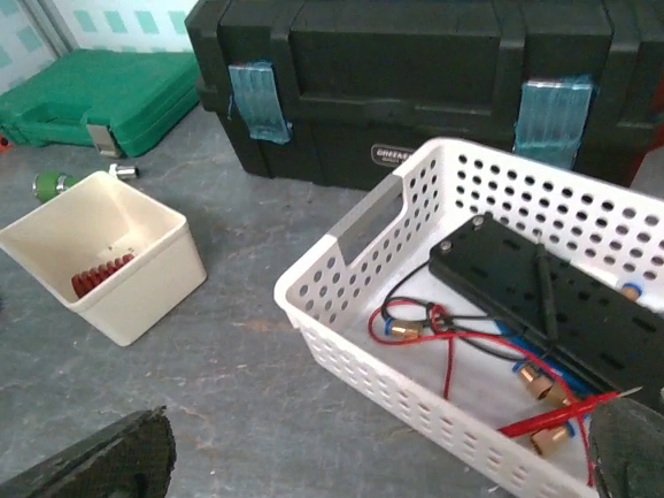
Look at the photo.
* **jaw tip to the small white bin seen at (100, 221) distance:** 436 millimeters
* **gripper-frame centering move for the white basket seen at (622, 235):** 184 millimeters to the right, then 49 millimeters down
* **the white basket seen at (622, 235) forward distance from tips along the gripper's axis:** 237 millimeters
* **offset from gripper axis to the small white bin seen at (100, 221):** 267 millimeters to the left, then 77 millimeters down
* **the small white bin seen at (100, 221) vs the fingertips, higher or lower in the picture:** higher
